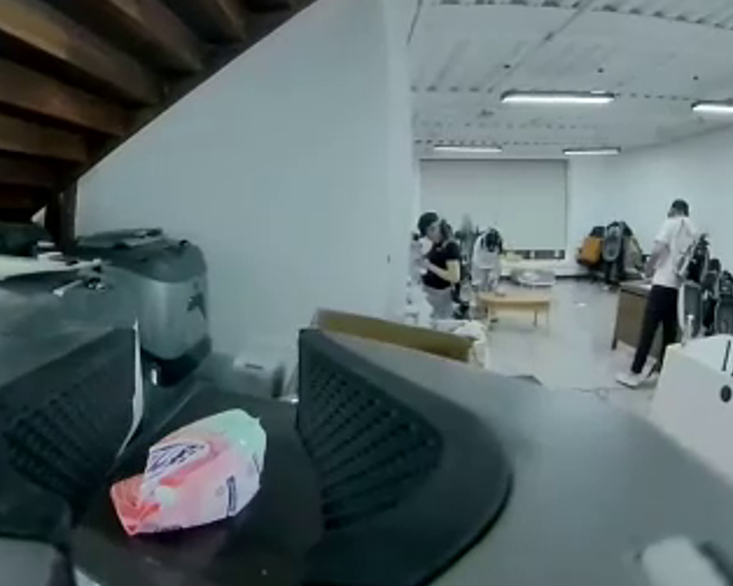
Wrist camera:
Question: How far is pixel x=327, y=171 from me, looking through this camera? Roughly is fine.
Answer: Depth: 154 centimeters.

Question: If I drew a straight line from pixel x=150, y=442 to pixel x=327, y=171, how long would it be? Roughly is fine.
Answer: Straight line: 129 centimeters.

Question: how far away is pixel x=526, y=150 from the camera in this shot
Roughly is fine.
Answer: Approximately 465 centimeters.

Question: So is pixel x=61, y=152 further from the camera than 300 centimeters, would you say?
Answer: Nope.

